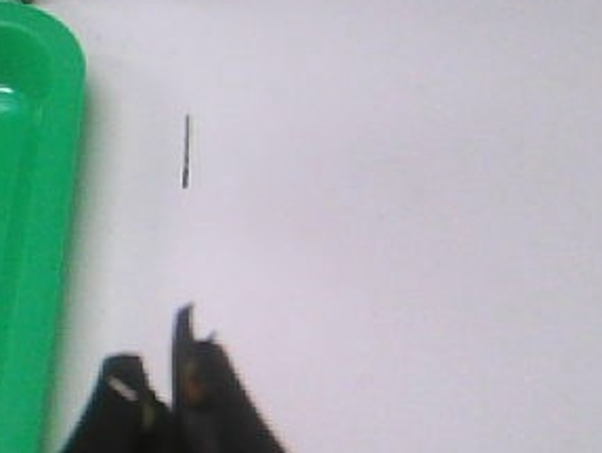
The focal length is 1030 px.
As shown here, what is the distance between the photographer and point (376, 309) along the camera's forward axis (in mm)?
393

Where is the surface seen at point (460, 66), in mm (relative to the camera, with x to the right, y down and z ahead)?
(70, -71, 470)

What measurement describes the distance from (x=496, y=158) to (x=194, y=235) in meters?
0.134

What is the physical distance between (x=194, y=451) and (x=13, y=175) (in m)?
0.320

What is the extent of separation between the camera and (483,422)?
0.376m

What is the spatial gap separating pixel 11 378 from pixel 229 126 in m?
0.153

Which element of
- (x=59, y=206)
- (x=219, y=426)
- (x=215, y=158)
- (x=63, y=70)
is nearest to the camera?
(x=219, y=426)

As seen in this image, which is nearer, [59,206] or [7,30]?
[59,206]

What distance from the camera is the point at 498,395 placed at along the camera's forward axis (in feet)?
1.257

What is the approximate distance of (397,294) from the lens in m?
0.398

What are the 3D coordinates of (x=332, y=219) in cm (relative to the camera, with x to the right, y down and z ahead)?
(1.2, -0.3, 41.2)

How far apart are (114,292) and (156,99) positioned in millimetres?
95

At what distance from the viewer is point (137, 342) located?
0.366m

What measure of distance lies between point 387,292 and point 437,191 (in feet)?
0.179

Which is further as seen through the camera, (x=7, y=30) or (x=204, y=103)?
(x=204, y=103)

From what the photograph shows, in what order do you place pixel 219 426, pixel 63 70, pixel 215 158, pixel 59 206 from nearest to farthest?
pixel 219 426 < pixel 59 206 < pixel 63 70 < pixel 215 158

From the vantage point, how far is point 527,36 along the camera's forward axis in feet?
1.603

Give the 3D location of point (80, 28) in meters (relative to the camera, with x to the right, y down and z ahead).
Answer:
(-0.096, -0.087, 0.443)

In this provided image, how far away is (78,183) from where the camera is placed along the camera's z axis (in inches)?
15.67

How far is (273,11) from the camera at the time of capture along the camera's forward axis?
1.541ft

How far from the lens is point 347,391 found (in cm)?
37.2

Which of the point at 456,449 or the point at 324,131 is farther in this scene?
the point at 324,131

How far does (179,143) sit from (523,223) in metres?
0.140
